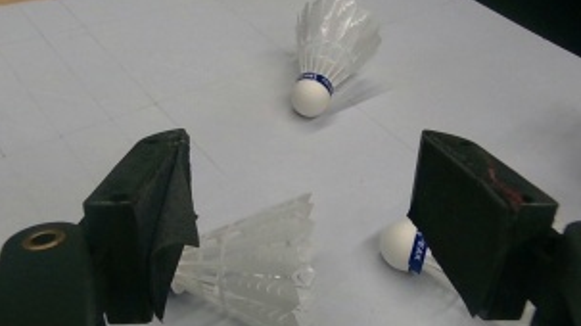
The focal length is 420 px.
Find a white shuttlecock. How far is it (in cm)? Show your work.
Location: (336, 27)
Edge pixels: (299, 54), (368, 60)
Apparent span = √((368 - 299)² + (60 - 54)²) = 69 px
Real span ≈ 5.1 cm
Depth = focal length · real span / apparent span = 420 · 5.1 / 69 = 31.0 cm
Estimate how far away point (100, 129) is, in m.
0.243
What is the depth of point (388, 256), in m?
0.208
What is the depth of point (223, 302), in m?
0.162
